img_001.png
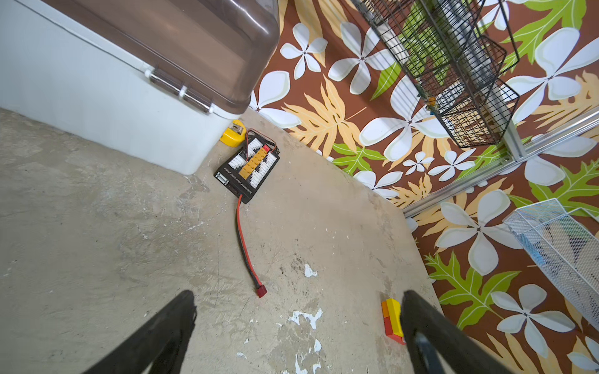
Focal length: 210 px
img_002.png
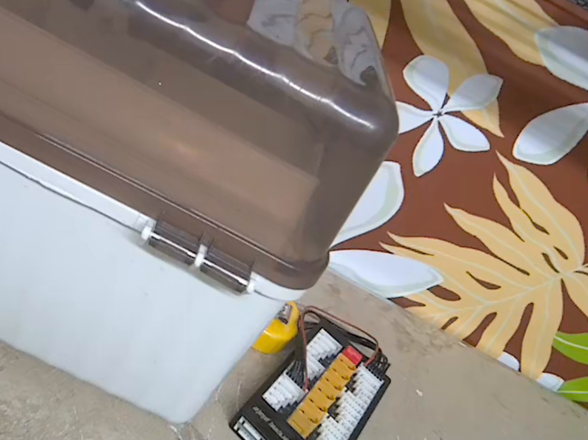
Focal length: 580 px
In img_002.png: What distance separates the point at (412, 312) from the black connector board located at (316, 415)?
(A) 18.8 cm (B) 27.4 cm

B

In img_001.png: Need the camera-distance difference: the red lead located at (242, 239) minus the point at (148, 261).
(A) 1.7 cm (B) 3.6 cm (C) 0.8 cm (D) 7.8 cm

D

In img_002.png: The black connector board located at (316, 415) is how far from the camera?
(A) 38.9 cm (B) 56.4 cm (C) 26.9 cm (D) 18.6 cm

A

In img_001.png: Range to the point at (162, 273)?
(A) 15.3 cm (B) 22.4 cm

B

